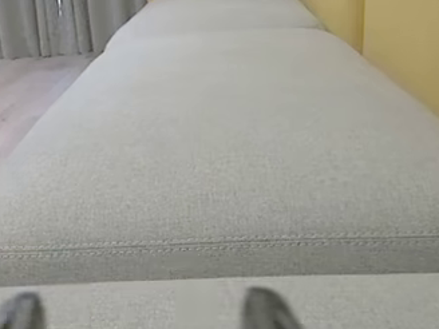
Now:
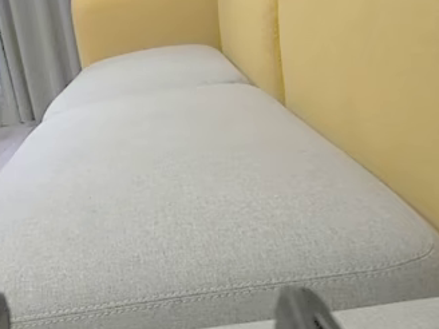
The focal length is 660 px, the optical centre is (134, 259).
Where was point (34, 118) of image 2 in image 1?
[92, 49]
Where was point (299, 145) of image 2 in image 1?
[382, 97]
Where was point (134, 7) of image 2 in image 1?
out of view
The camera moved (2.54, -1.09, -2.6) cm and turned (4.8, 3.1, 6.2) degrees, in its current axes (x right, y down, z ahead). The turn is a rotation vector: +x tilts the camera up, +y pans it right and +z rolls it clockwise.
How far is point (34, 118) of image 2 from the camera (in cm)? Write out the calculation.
In image 1: (92, 49)
Lens distortion: small
Corrected for the turn = (92, 49) rotated by (-4.8, -3.1, -6.2) degrees = (38, 115)
Shift in x = 38 - 34 = 4 px, too small to triangulate
Depth by eye: about 363.8 cm
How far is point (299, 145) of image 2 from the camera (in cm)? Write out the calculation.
In image 1: (382, 97)
Lens distortion: small
Corrected for the turn = (382, 97) rotated by (-4.8, -3.1, -6.2) degrees = (323, 134)
Shift in x = 323 - 299 = 24 px
Pixels from centre = 323 - 134 = 189 px
Depth = (focal length * move right - pixels from centre * move ahead) / shift = (660 * 2.54 - 189 * (-2.6)) / 24 = (1676.4 - (-491.4)) / 24 = 2167.8 / 24 = 90.3 cm
